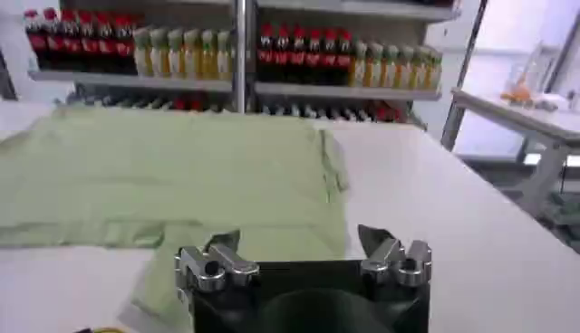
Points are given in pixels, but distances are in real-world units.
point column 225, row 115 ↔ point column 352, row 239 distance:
446mm
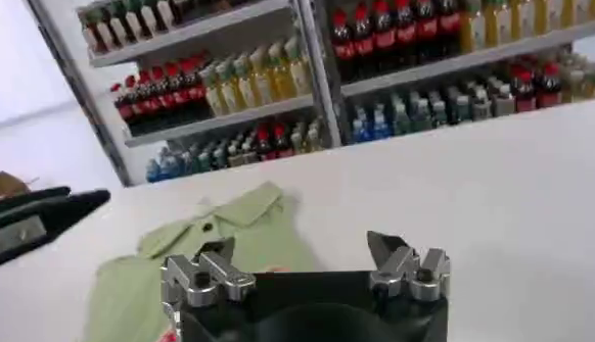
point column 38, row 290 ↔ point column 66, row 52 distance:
2075mm
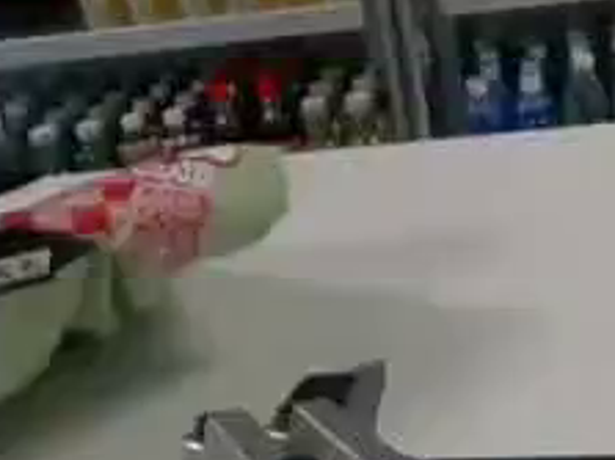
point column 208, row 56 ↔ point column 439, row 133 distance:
492mm
